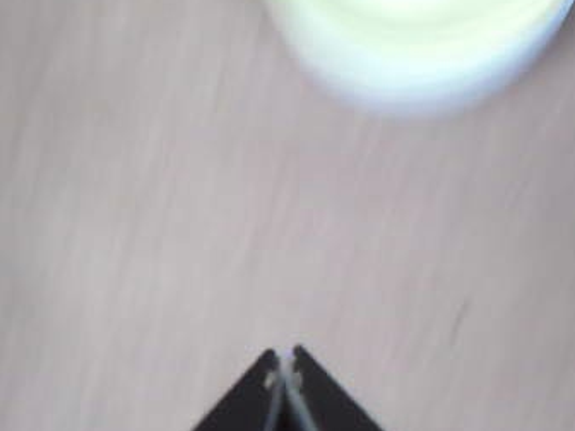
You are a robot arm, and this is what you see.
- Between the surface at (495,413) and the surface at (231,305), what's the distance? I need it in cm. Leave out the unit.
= 13.5
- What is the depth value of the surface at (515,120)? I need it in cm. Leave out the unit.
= 37.4
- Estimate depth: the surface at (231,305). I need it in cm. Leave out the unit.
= 38.6
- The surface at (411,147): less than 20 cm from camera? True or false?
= false
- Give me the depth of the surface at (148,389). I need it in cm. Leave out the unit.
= 38.5
